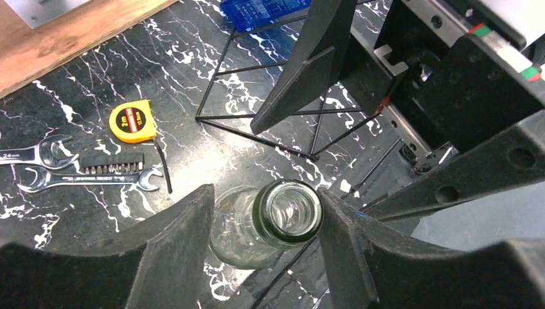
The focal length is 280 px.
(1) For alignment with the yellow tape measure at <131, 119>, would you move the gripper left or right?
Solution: Left.
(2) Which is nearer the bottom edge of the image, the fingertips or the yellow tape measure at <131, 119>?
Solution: The fingertips.
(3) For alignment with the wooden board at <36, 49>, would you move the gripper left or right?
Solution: Left.
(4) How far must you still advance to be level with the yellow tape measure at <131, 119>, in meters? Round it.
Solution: 0.21 meters.
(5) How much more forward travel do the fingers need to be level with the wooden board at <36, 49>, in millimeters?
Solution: 285 millimeters.
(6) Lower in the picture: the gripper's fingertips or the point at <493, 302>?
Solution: The point at <493, 302>.
